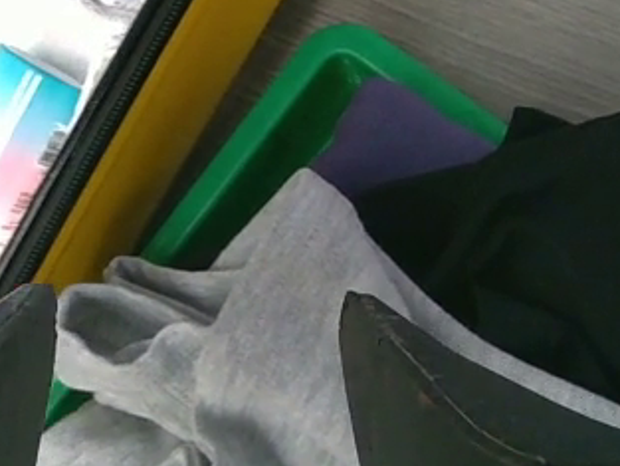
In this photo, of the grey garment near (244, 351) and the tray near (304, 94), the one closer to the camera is the grey garment.
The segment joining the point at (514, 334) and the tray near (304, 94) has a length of 11.3cm.
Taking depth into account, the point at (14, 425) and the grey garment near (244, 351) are 9.6cm apart.
